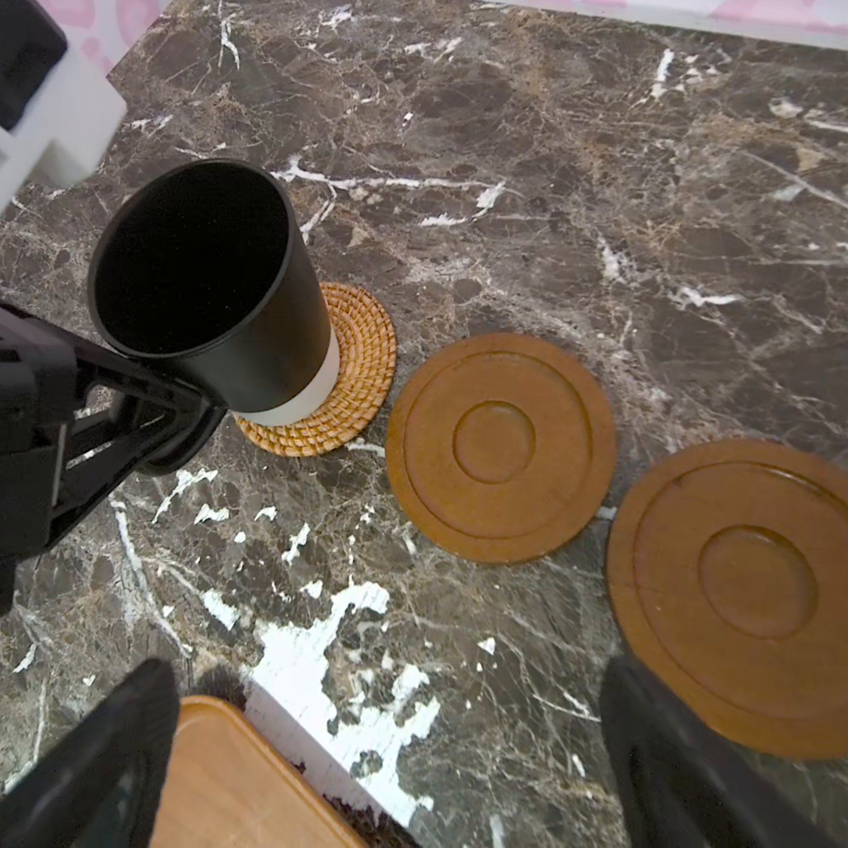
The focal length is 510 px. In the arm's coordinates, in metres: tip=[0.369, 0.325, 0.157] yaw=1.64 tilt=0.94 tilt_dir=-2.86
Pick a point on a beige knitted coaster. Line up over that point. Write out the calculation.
Beige knitted coaster: at (361, 321)
Where the gripper would land: (473, 667)
Gap right in the image ≈ -0.051 m
Gap up in the image ≈ 0.171 m
Image right, in the arm's axes = (cos(yaw), sin(yaw)) = (cos(1.64), sin(1.64)) = (-0.069, 0.998)
Image up, in the arm's axes = (-sin(yaw), cos(yaw)) = (-0.998, -0.069)
Move = gap right × image right + gap up × image up = -0.051 × (-0.069, 0.998) + 0.171 × (-0.998, -0.069) = (-0.167, -0.063) m
New position = tip + move = (0.369, 0.325) + (-0.167, -0.063) = (0.202, 0.262) m
Length of the move = √((-0.167)² + (-0.063)²) = 0.178 m
Lined up before moving (within 0.02 m)? 0.178 ≥ 0.02, so no
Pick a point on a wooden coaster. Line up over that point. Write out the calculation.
Wooden coaster: at (773, 588)
Where the gripper would land: (473, 667)
Gap right in the image ≈ 0.119 m
Gap up in the image ≈ 0.026 m
Image right, in the arm's axes = (cos(yaw), sin(yaw)) = (cos(1.64), sin(1.64)) = (-0.069, 0.998)
Image up, in the arm's axes = (-sin(yaw), cos(yaw)) = (-0.998, -0.069)
Move = gap right × image right + gap up × image up = 0.119 × (-0.069, 0.998) + 0.026 × (-0.998, -0.069) = (-0.034, 0.117) m
New position = tip + move = (0.369, 0.325) + (-0.034, 0.117) = (0.335, 0.442) m
Length of the move = √((-0.034)² + 0.117²) = 0.122 m
Lined up before moving (within 0.02 m)? 0.122 ≥ 0.02, so no
